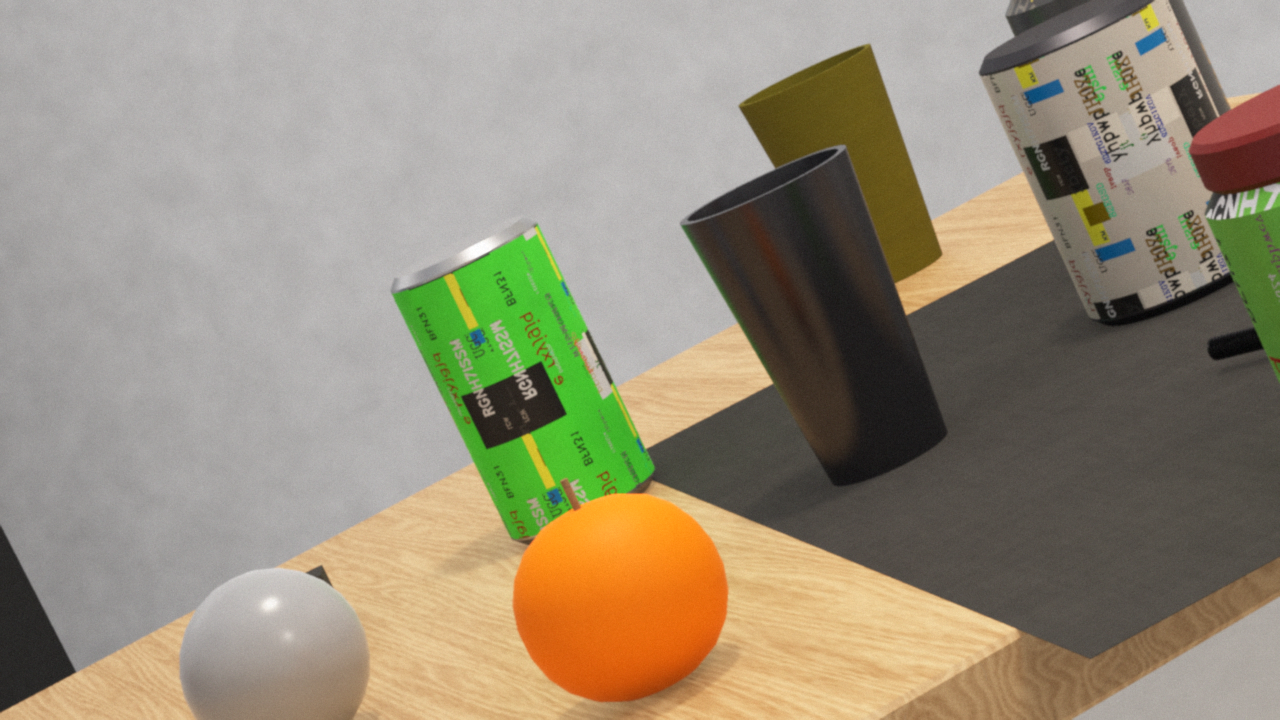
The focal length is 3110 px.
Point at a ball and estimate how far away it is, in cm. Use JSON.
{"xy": [274, 651], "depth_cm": 105.6}
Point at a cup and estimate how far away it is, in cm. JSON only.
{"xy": [822, 313], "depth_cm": 108.1}
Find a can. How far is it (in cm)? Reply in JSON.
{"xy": [521, 375], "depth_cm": 124.0}
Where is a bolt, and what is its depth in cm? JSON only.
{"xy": [1234, 344], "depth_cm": 100.2}
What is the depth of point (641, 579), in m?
0.920
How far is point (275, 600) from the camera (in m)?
1.065
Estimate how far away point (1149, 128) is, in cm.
112.1
